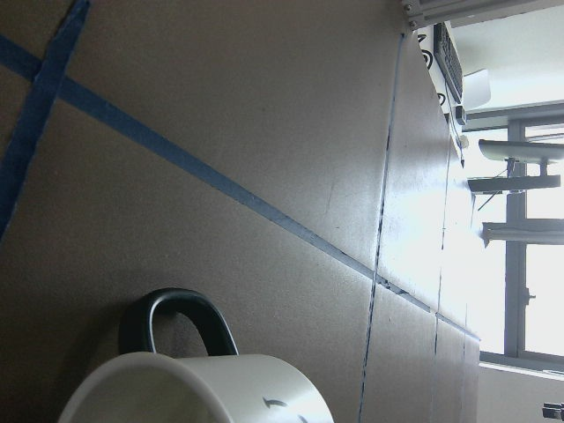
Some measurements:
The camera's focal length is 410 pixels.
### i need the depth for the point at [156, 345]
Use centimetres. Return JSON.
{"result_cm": 20.5}

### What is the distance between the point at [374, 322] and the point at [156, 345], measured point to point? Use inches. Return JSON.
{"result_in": 13.1}

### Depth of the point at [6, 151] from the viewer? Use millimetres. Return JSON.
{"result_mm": 147}

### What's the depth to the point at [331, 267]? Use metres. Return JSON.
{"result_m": 0.382}

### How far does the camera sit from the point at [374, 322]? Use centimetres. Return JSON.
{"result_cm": 48.2}

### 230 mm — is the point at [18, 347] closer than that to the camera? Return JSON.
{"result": true}

